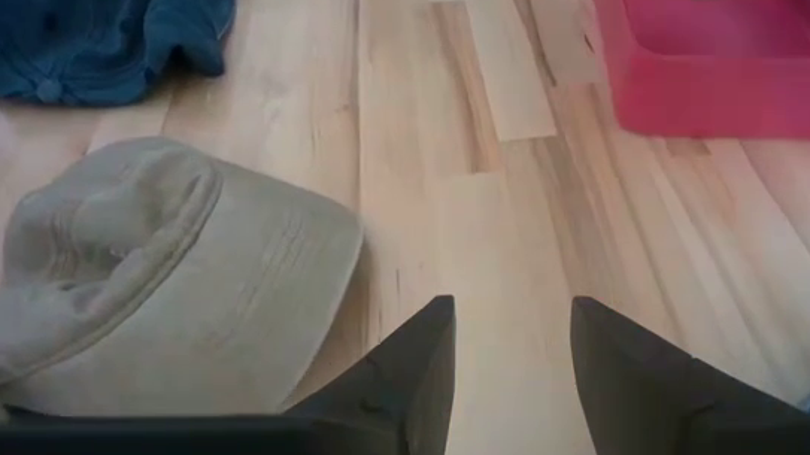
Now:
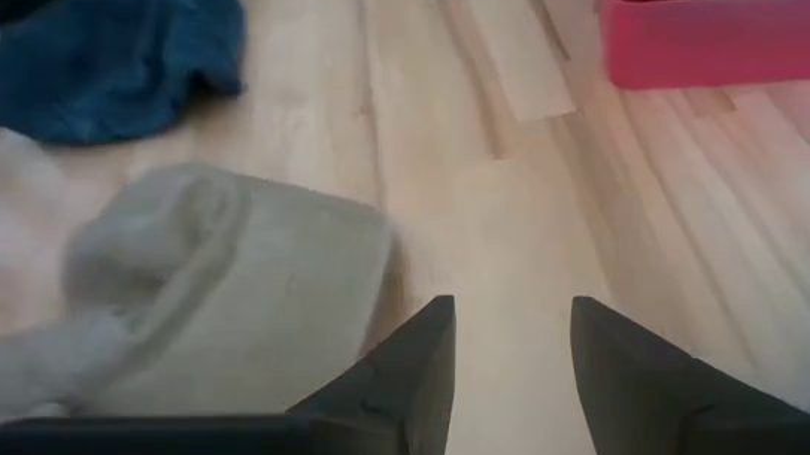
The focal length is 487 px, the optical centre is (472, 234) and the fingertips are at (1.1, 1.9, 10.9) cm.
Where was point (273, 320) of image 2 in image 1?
[232, 311]
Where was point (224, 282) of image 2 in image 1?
[184, 266]
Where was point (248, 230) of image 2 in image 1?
[215, 215]
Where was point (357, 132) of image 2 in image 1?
[338, 128]
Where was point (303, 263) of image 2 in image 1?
[269, 254]
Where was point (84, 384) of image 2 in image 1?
[17, 360]
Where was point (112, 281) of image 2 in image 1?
[61, 253]
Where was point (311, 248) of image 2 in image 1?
[279, 240]
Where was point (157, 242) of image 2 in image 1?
[116, 217]
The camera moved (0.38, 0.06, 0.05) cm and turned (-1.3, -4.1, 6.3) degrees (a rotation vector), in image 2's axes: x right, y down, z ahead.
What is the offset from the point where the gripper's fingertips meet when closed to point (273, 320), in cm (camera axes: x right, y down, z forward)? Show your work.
In image 1: (232, 311)
Lens distortion: small, but the shift is too small to rely on once the turn is undone
Depth ≈ 22.3 cm
Right of the camera = (x − centre x) × depth ÷ focal length = (273 − 472) × 22.3 ÷ 487 = -9.1 cm
Down from the camera = (y − centre y) × depth ÷ focal length = (320 − 234) × 22.3 ÷ 487 = 3.9 cm
From the fingertips = (right, down, depth) − fingertips = (-9.1, 3.9, 22.3) − (1.1, 1.9, 10.9) = (-10.2, 2.0, 11.4) cm
Between the fingers? no
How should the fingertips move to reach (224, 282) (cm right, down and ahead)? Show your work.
In image 1: (184, 266)
Lens distortion: small, but the shift is too small to rely on once the turn is undone
Depth ≈ 22.5 cm
Right of the camera ≈ -11.6 cm
Down from the camera ≈ 2.3 cm
From the fingertips = (right, down, depth) − fingertips = (-11.6, 2.3, 22.5) − (1.1, 1.9, 10.9) = (-12.7, 0.4, 11.6) cm
Between the fingers? no
